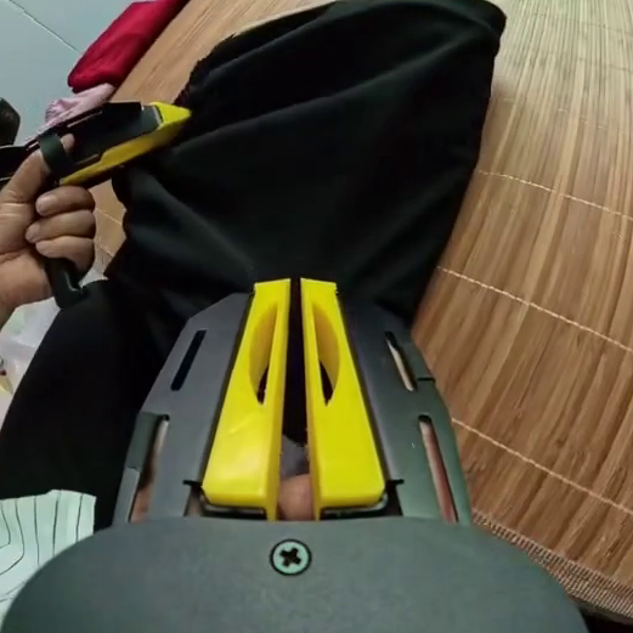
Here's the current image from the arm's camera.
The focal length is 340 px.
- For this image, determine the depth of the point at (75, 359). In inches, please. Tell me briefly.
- Maybe 11.6 in.
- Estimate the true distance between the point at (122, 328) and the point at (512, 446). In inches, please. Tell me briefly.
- Around 14.2 in, point to point.
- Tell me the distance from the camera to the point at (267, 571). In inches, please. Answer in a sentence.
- The point at (267, 571) sits about 1.7 in away.
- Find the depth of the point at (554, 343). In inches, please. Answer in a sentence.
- It's about 5.5 in away.
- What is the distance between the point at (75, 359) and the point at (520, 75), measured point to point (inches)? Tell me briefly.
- Best guess: 18.3 in.
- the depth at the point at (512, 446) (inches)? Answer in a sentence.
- It's 5.4 in away.
